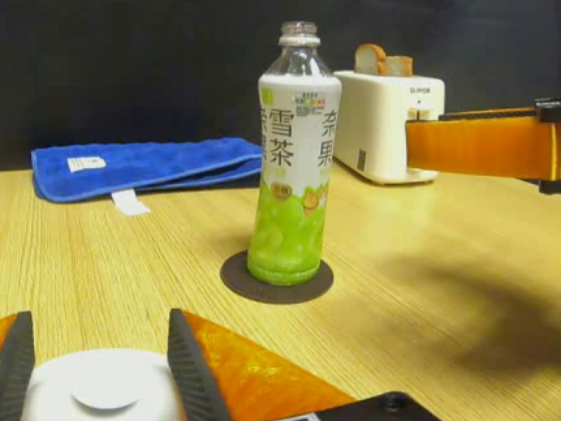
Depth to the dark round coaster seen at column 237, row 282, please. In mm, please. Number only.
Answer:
358
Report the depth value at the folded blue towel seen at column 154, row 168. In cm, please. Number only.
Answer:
56.2
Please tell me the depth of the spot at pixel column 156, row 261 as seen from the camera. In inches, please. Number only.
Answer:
15.0
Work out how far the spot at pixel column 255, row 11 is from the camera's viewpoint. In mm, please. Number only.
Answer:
580
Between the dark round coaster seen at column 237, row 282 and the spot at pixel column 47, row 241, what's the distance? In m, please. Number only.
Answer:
0.207
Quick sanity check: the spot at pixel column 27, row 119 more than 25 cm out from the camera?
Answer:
Yes
